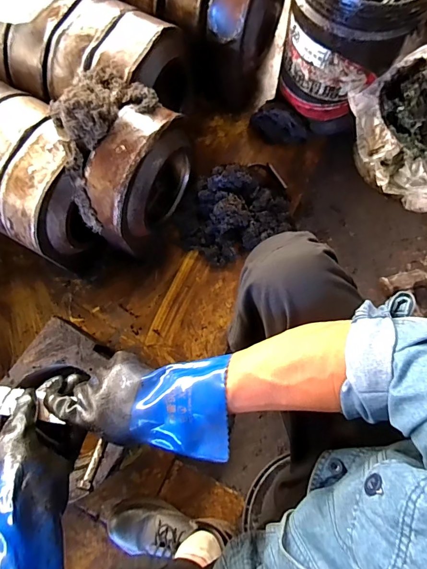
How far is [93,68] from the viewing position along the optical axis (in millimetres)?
720

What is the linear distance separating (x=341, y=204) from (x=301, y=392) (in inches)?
28.17

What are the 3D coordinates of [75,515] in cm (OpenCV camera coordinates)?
(-29.4, 49.4, 77.5)

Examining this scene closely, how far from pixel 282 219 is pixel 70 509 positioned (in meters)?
0.820

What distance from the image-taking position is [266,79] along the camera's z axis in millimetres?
1063

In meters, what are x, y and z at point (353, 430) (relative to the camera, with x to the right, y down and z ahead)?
(0.171, 0.178, 0.443)

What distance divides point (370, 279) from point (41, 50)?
0.904 metres

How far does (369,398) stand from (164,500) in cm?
63.2

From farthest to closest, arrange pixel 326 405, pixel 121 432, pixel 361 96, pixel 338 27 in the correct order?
pixel 361 96 → pixel 338 27 → pixel 121 432 → pixel 326 405

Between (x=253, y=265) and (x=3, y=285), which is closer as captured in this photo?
(x=253, y=265)

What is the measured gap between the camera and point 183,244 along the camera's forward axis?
93.7 centimetres

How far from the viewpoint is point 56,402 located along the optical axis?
44.3cm

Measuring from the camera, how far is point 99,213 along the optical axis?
2.335 ft

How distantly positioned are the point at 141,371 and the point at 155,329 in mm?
449

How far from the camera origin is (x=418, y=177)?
813mm

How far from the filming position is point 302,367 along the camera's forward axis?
0.371 metres

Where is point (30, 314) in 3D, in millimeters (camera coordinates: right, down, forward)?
(-455, 75, 904)

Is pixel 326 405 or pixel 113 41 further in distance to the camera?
pixel 113 41

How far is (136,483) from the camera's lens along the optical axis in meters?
0.795

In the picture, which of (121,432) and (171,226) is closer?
(121,432)

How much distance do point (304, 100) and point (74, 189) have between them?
24.41 inches

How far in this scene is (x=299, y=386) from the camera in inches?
14.82

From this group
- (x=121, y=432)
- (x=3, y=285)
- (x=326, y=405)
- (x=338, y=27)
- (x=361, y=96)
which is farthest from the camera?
(x=3, y=285)
